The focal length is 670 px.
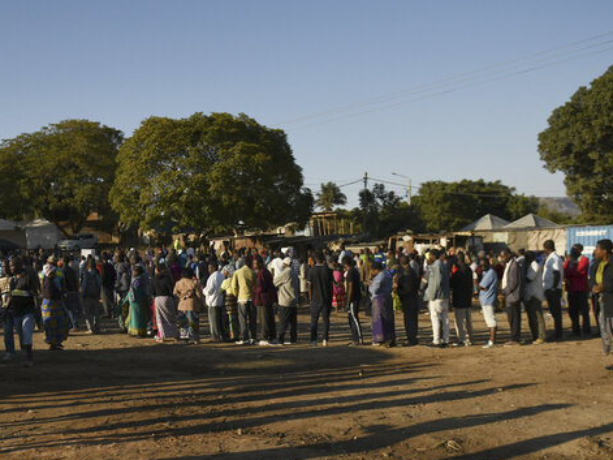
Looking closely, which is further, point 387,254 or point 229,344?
point 387,254

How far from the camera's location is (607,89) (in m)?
41.8

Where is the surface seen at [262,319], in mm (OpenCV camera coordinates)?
(-893, 1789, 13454)

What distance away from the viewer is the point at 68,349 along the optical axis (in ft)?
41.0

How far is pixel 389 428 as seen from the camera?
22.9 ft

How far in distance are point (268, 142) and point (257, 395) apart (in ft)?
124

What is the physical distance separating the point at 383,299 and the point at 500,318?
6.43 m

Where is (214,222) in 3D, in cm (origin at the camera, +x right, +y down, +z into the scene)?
(-561, -47, 4050)

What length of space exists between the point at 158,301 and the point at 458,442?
335 inches

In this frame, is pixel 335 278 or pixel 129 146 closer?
pixel 335 278

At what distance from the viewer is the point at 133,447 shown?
6285 mm

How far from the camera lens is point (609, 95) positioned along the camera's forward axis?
136 ft

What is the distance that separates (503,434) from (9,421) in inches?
206

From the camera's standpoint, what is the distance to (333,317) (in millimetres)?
18639

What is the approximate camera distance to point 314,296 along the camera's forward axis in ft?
43.5

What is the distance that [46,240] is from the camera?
5201cm

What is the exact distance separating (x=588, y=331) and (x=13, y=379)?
10819 millimetres

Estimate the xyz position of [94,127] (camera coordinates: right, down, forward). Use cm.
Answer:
(-1838, -891, 5696)

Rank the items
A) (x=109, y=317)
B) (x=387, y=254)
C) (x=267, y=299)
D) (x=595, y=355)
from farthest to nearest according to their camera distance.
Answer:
(x=387, y=254)
(x=109, y=317)
(x=267, y=299)
(x=595, y=355)

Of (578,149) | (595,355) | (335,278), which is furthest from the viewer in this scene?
(578,149)

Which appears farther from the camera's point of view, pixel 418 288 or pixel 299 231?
pixel 299 231

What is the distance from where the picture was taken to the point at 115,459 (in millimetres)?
5925

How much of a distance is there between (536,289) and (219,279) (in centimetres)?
614
